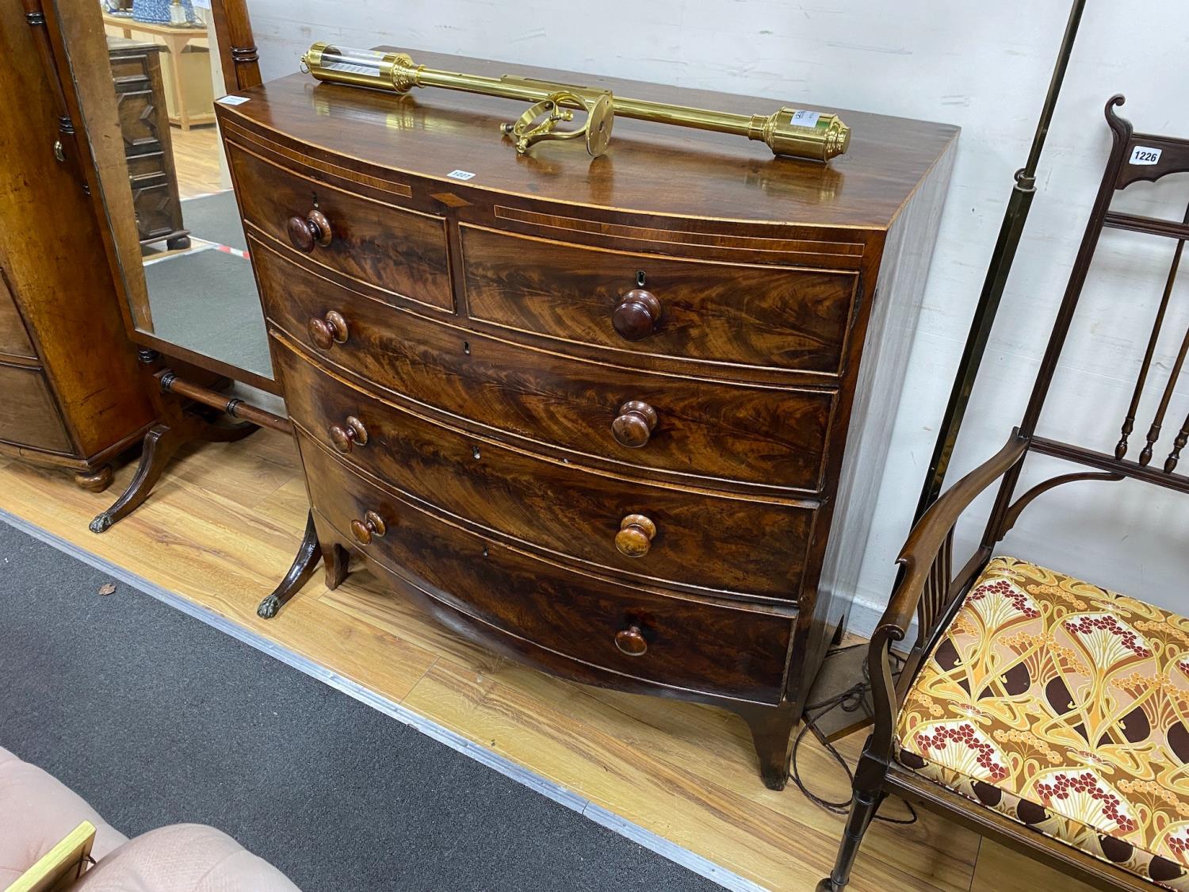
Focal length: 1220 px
1. Ignoring perspective, which is bigger, the brass tube at pixel (568, 95) or the curved chair arm at pixel (927, 585)?
The brass tube.
2. Judging by the image, how wide do you think the brass tube at pixel (568, 95) is? Answer in metres.
0.09 metres.
3. What does the mahogany bowfront chest of drawers at pixel (594, 373) measure across? Answer in metres.
1.10 metres.
